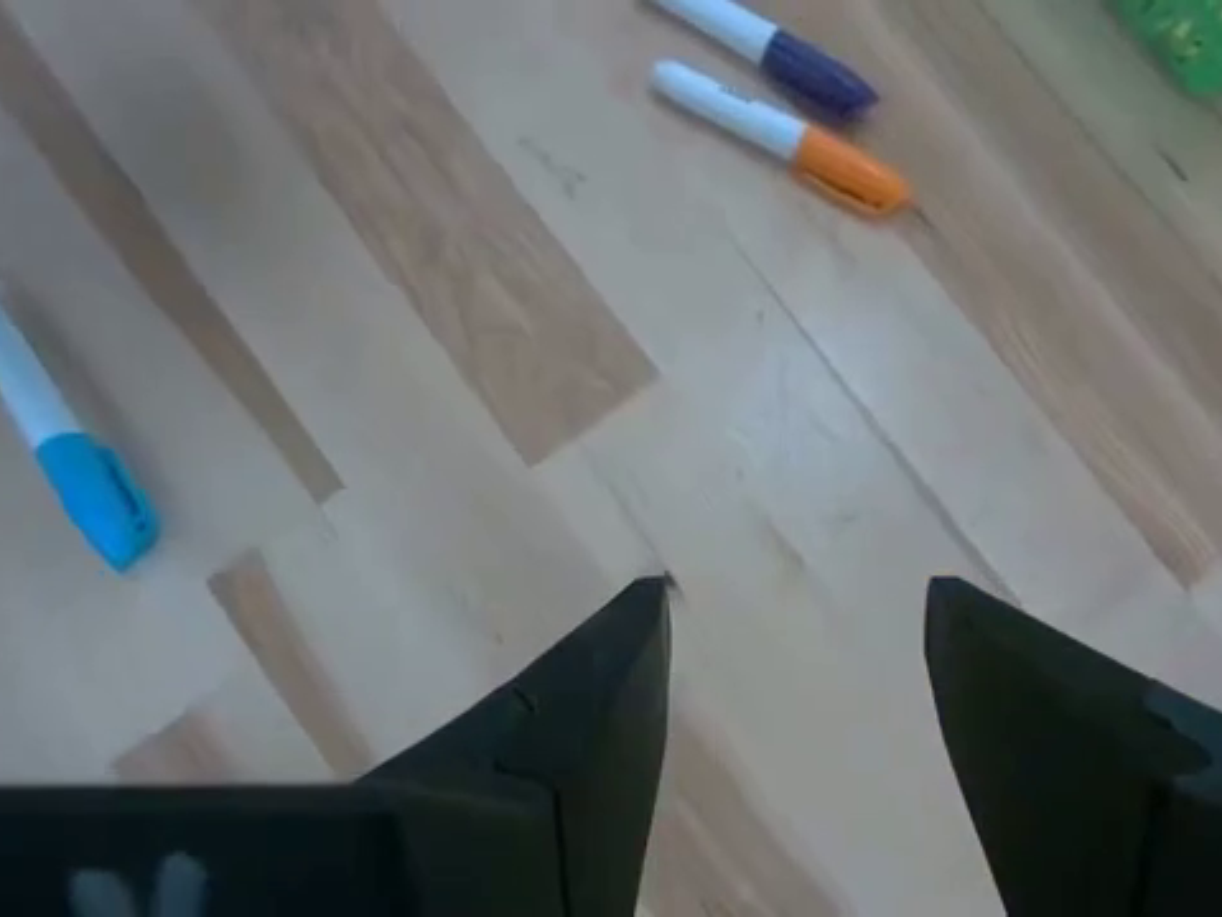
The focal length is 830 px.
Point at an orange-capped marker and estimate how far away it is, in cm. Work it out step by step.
Position in the image: (859, 182)
Opposite edges: (655, 65), (900, 205)
Size in the image = sqrt((900 - 655)^2 + (205 - 65)^2) = 282 px
Physical size ≈ 8.7 cm
Distance = focal length * physical size / size in the image = 830 * 8.7 / 282 = 25.6 cm
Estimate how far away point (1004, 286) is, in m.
0.260
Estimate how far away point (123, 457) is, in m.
0.225
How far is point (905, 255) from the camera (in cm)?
25.8
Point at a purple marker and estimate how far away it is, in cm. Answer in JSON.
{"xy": [785, 54], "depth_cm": 25.5}
